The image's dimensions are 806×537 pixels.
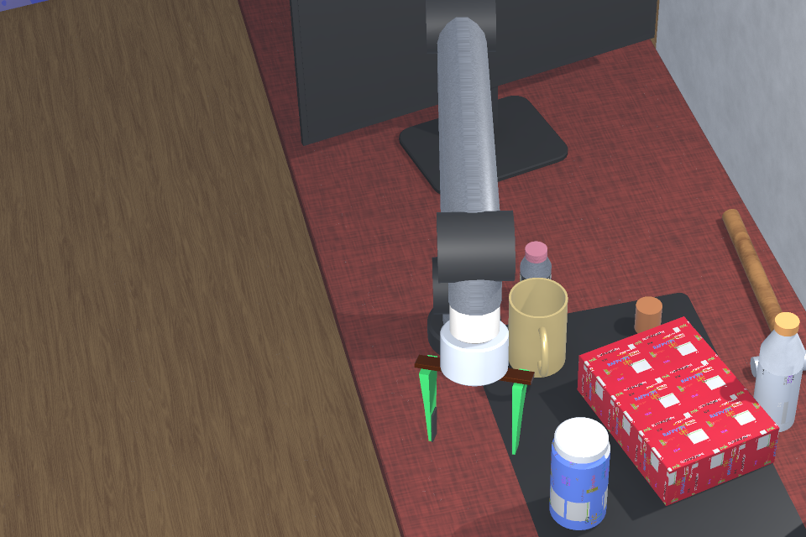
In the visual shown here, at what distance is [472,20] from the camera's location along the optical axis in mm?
2228

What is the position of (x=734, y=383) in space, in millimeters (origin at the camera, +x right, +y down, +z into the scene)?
(419, 145, 2405)

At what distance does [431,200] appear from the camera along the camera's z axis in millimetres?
2784

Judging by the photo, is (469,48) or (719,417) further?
(719,417)

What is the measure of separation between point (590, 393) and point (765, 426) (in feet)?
0.766

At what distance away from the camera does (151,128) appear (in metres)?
4.162

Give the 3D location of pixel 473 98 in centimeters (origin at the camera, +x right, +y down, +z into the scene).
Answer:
(8.0, -19.2, 214.4)

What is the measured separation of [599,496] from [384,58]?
738 mm

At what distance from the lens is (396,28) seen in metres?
2.648

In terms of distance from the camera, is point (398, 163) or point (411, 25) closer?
point (411, 25)

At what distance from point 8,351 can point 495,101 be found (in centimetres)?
129.4

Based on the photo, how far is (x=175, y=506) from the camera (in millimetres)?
3367

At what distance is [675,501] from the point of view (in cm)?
234.7

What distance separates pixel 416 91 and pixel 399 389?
0.477 metres

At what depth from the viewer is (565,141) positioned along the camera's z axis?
2876mm

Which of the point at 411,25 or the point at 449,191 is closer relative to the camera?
the point at 449,191

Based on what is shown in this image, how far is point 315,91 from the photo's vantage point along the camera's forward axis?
2.655 meters
